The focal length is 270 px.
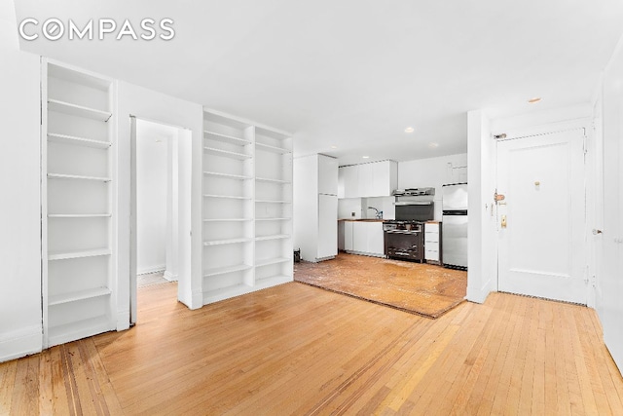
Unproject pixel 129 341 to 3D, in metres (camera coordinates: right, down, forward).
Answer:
(-1.63, 1.20, 2.44)

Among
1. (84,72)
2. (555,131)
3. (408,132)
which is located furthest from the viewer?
(408,132)

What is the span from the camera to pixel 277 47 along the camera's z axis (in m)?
2.11

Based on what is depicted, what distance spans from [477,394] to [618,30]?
268 centimetres

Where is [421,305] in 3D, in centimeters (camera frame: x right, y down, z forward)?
(133, 117, 328)

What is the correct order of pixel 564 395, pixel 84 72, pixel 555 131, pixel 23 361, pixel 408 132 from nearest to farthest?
pixel 564 395, pixel 23 361, pixel 84 72, pixel 555 131, pixel 408 132

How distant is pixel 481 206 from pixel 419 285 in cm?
151

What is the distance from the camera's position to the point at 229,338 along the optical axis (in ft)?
8.21

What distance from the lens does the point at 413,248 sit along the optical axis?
6051mm

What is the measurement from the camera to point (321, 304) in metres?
3.39

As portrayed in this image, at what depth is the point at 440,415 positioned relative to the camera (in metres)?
1.55

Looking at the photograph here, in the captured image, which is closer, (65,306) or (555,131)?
(65,306)

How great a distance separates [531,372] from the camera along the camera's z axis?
77.4 inches

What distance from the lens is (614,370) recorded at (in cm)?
198

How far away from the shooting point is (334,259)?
6410 mm

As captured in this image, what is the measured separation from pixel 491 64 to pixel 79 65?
3.63 m

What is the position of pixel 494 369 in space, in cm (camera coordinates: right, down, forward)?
(135, 119, 200)

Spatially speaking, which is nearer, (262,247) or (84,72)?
(84,72)

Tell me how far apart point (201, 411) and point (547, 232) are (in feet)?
13.9

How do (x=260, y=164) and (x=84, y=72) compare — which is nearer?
(x=84, y=72)

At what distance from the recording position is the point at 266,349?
7.57 feet

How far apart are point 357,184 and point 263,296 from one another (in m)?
4.44

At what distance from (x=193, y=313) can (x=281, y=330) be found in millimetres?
1158
